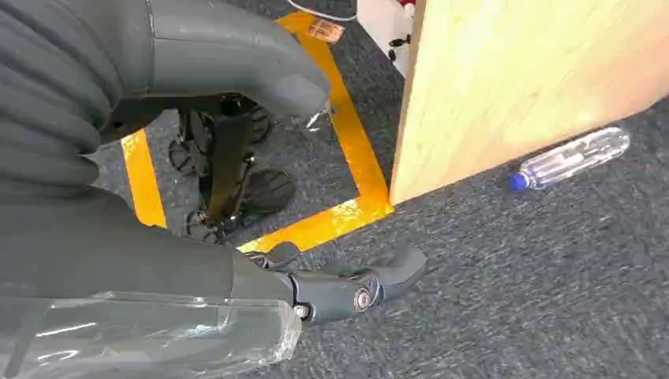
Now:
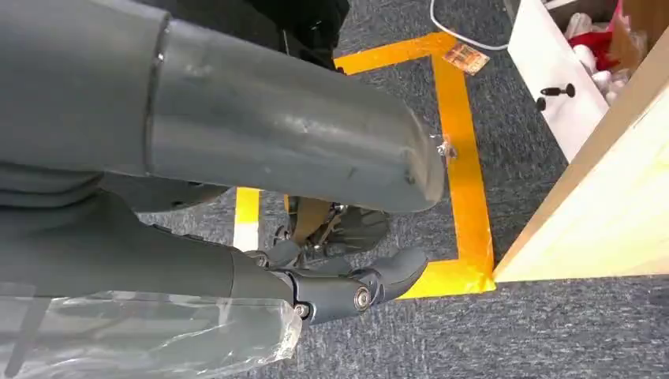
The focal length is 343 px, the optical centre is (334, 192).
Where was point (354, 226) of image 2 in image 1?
[263, 192]
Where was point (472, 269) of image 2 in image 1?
[372, 200]
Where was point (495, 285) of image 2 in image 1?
[393, 207]
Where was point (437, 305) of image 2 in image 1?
[352, 239]
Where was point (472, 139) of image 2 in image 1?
[347, 96]
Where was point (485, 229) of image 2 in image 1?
[374, 165]
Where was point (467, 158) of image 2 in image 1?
[346, 112]
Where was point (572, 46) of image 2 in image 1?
[403, 5]
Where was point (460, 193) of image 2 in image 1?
[348, 143]
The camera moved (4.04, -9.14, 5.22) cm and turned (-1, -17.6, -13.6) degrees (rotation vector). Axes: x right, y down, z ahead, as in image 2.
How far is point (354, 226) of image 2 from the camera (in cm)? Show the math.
Same point in image 1: (263, 192)
Lens distortion: small
With the camera's turn undone = (263, 192) rotated by (1, 17.6, 13.6) degrees = (371, 182)
Shift in y = 182 − 226 = -44 px
Pixels from centre = 182 − 192 = -10 px
Depth = (focal length × move down − pixels from centre × move ahead) ÷ shift = (343 × (-9.14) − (-10) × 5.22) ÷ (-44) = (-3135.02 − (-52.2)) ÷ (-44) = -3082.82 ÷ (-44) = 70.1 cm
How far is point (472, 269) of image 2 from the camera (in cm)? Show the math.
Same point in image 1: (372, 200)
Lens distortion: small
With the camera's turn undone = (372, 200) rotated by (1, 17.6, 13.6) degrees = (482, 217)
Shift in y = 217 − 269 = -52 px
Pixels from centre = 217 − 192 = 25 px
Depth = (focal length × move down − pixels from centre × move ahead) ÷ shift = (343 × (-9.14) − 25 × 5.22) ÷ (-52) = (-3135.02 − 130.5) ÷ (-52) = -3265.52 ÷ (-52) = 62.8 cm
